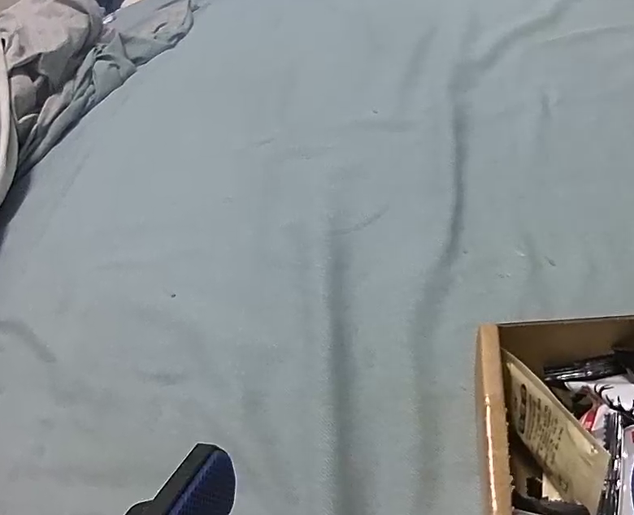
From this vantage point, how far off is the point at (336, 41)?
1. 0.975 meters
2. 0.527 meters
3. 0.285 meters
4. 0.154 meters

2.

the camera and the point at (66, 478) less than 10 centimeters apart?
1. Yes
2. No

2.

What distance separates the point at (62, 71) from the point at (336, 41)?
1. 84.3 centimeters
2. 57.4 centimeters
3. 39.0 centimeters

3.

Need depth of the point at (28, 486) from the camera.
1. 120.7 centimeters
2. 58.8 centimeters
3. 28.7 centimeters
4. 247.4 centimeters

3.

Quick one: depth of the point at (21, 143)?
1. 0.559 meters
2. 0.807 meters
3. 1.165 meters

1.

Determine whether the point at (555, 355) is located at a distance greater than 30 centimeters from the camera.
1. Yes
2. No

2.

